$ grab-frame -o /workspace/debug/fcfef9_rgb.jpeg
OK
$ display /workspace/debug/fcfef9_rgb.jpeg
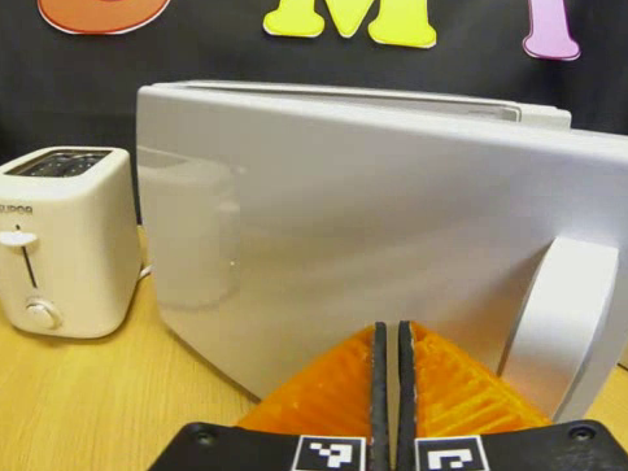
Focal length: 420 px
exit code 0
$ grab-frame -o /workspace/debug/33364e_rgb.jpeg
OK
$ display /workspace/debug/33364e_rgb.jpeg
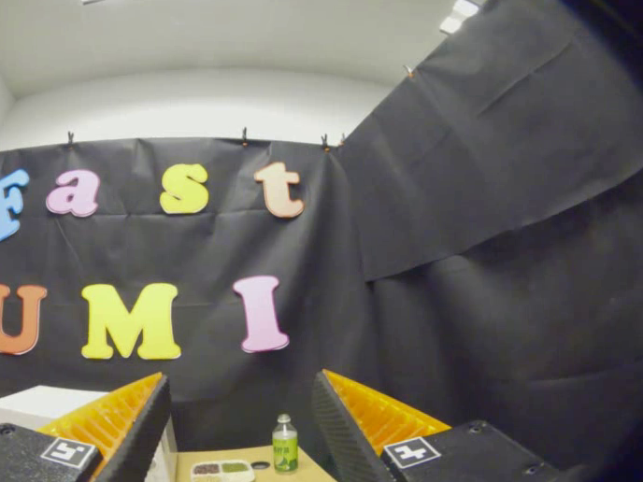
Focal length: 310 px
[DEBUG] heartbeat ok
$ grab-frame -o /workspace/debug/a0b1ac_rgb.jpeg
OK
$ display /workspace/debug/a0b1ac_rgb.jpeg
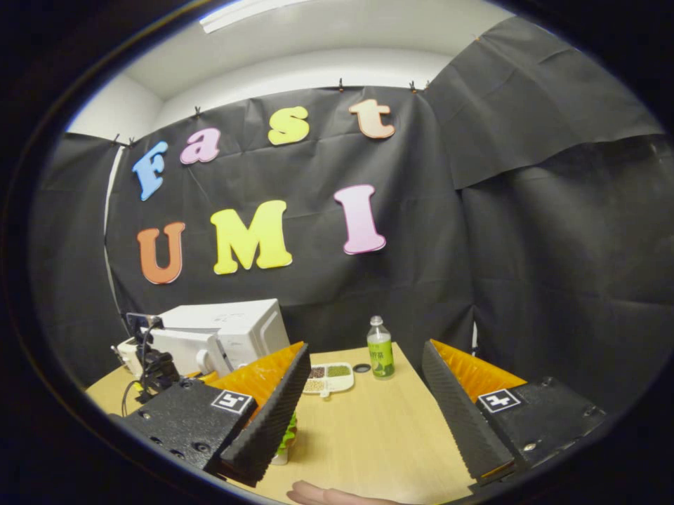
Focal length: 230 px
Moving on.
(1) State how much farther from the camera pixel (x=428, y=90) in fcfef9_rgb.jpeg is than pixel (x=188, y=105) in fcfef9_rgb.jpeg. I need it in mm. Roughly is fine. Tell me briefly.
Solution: About 499 mm further away.
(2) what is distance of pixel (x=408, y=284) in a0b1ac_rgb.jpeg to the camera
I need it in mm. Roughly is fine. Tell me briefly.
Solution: 831 mm.
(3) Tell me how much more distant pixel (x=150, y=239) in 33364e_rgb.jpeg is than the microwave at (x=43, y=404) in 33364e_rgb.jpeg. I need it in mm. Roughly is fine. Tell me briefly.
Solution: Pixel (x=150, y=239) in 33364e_rgb.jpeg is 590 mm farther back.
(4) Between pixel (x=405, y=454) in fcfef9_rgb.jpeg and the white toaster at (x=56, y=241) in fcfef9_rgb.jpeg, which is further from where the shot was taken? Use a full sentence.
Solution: The farther one is the white toaster at (x=56, y=241) in fcfef9_rgb.jpeg.
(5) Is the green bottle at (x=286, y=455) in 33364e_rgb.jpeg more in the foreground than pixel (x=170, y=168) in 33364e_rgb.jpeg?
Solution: Yes.
